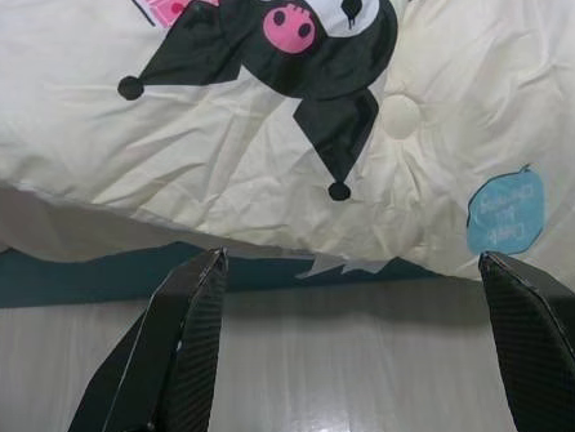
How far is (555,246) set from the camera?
0.468 metres

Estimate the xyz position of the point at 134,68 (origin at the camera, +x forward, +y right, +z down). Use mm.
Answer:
(390, -112, -108)

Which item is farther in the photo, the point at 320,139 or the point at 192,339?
the point at 320,139

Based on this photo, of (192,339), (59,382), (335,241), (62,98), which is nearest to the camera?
(192,339)

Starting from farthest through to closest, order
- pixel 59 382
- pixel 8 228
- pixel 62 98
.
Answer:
pixel 59 382 > pixel 8 228 > pixel 62 98

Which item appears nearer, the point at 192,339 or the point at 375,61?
the point at 192,339

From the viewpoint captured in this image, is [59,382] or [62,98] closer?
[62,98]

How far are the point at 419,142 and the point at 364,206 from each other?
6.9cm

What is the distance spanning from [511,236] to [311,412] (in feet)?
1.269

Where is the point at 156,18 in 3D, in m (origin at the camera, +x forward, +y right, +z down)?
(0.387, -0.095, -0.145)

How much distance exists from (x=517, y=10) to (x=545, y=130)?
10.7 centimetres

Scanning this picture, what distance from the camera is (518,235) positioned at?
45.7cm

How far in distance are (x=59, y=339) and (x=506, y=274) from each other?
828 millimetres

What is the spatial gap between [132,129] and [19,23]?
119 millimetres

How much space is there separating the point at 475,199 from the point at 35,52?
364 mm

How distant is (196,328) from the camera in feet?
0.296

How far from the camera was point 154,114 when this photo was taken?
397 mm

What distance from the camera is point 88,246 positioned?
60.2 centimetres

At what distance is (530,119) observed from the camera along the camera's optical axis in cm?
41.9

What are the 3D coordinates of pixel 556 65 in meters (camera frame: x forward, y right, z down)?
(0.417, 0.220, -0.123)

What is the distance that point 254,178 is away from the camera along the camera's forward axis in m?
0.416

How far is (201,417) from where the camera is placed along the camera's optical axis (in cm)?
9.2

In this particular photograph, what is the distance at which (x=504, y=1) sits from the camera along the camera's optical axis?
440 mm
